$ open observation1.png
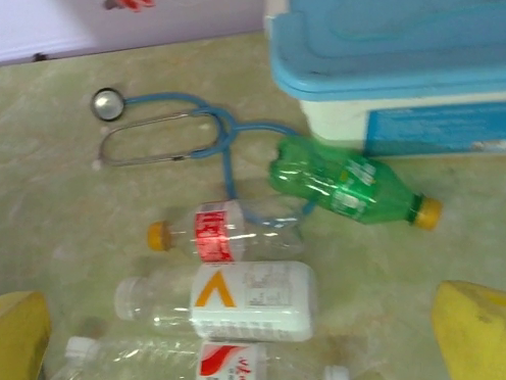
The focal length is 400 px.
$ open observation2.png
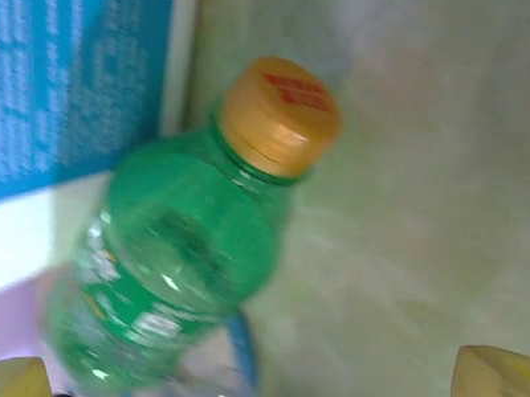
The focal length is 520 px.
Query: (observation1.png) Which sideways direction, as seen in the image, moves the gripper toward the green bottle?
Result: right
